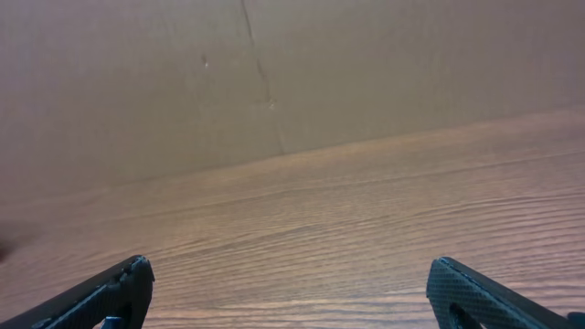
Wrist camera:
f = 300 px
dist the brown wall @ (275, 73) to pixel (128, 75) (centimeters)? 29.9 cm
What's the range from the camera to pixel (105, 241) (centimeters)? 50.1 cm
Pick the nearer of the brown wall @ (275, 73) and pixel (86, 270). Pixel (86, 270)
